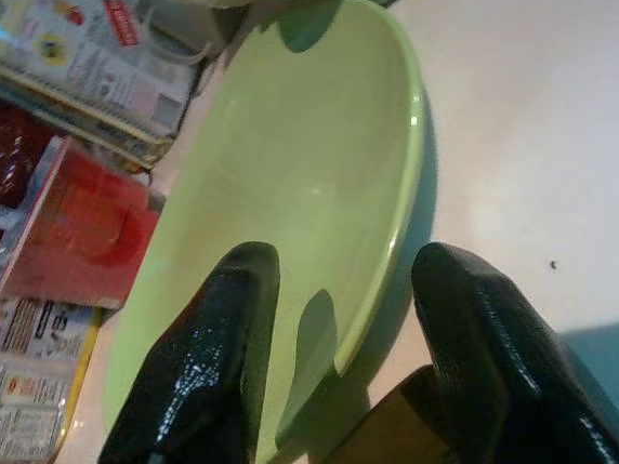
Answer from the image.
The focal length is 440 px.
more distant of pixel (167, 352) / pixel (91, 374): Pixel (91, 374)
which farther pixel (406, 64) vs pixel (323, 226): Pixel (323, 226)
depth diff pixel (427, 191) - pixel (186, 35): -0.267m
